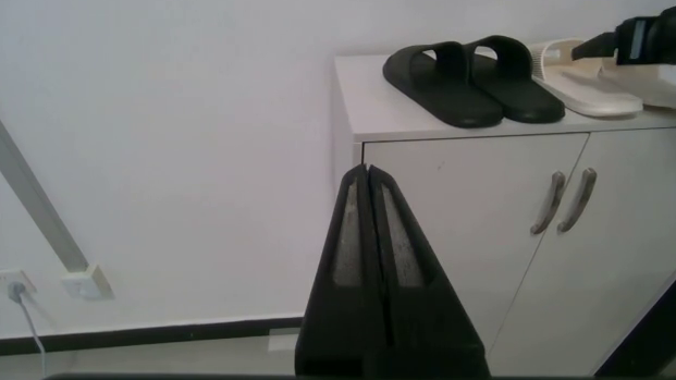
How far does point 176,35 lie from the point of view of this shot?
20.8 inches
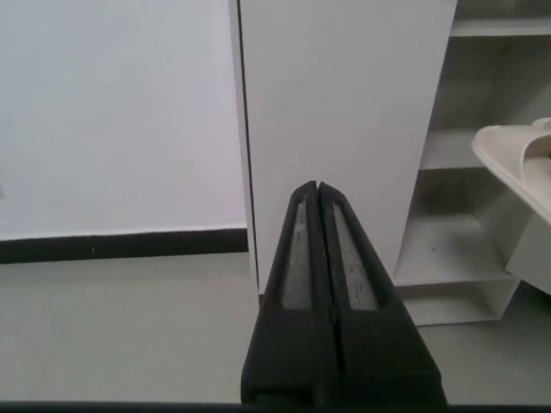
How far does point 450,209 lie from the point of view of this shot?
31.1 inches
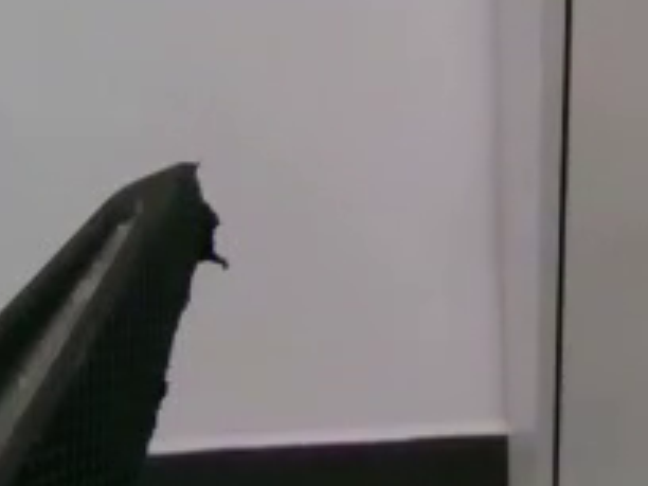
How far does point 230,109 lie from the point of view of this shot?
28.6 inches
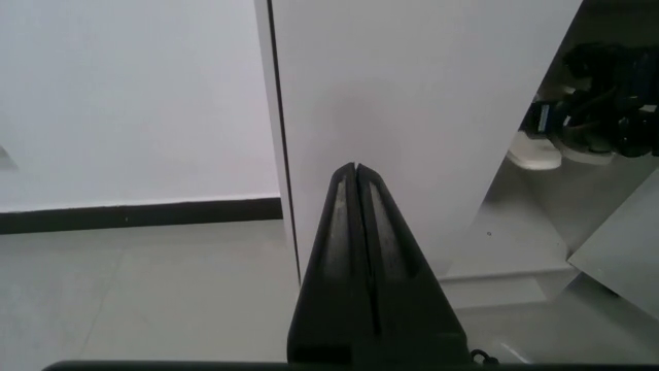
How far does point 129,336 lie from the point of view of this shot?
23.5 inches
